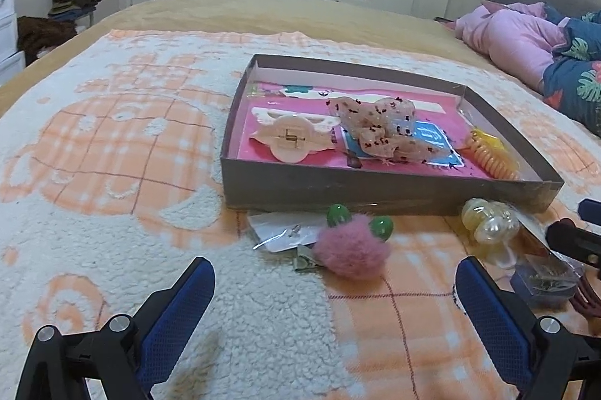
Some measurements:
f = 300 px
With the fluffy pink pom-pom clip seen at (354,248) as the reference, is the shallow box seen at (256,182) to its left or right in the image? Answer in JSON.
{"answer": "left"}
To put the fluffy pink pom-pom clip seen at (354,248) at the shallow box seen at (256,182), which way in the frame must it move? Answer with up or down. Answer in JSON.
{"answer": "up"}
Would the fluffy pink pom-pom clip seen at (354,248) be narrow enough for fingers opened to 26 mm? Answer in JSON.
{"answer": false}
